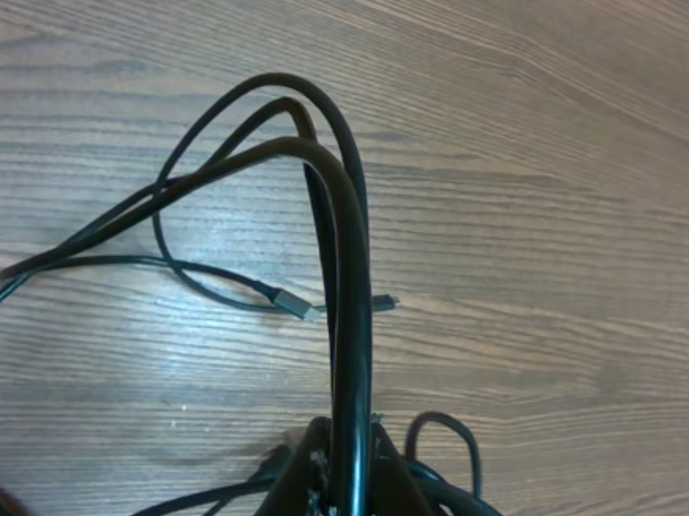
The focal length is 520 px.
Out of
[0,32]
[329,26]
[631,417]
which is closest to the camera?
[0,32]

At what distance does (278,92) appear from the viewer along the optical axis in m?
0.35

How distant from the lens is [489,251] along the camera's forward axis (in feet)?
1.38

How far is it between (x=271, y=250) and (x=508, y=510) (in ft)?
0.92

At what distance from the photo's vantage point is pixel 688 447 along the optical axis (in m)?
0.51

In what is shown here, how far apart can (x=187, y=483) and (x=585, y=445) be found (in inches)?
13.35

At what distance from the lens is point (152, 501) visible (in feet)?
0.96

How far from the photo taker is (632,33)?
53.6 centimetres

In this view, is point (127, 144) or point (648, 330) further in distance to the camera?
point (648, 330)

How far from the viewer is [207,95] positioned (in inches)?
13.05

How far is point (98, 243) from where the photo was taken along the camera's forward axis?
29.3 cm

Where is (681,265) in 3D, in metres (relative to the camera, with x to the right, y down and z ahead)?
(0.357, 0.008, 0.531)

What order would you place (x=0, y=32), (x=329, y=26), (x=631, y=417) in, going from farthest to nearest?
(x=631, y=417), (x=329, y=26), (x=0, y=32)

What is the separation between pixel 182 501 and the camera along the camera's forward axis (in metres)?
0.30

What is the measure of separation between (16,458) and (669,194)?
605 mm

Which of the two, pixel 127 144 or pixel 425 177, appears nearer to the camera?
pixel 127 144

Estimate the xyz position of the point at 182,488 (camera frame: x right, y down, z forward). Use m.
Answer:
(-0.095, 0.135, 0.300)

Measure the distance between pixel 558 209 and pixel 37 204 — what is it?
1.320 ft

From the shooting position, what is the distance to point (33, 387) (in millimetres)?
274

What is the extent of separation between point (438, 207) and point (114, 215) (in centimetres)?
23.1

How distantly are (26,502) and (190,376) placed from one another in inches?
4.01

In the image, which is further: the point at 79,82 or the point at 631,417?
the point at 631,417

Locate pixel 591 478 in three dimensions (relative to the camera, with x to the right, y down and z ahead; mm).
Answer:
(219, 196, 444)
